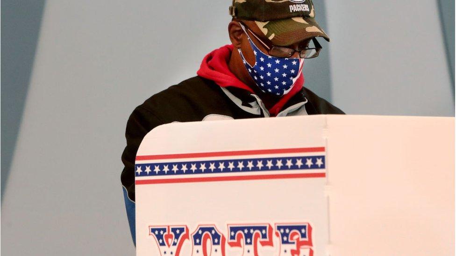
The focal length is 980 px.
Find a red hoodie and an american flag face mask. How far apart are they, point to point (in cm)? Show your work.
Red hoodie: pixel (229, 79), depth ≈ 186.6 cm
American flag face mask: pixel (273, 71), depth ≈ 183.3 cm
Difference in the image plane ≈ 8.3 cm
Depth difference = 186.6 − 183.3 = 3.3 cm
Straight-line distance = √(difference in the image plane² + depth difference²) = √(8.3² + 3.3²) = 8.9 cm
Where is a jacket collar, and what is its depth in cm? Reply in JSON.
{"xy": [259, 105], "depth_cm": 184.8}
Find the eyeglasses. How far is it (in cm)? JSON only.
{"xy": [287, 50], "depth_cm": 181.9}
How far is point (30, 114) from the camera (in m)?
2.418
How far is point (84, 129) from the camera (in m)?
2.361
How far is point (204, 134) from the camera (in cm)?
139.6
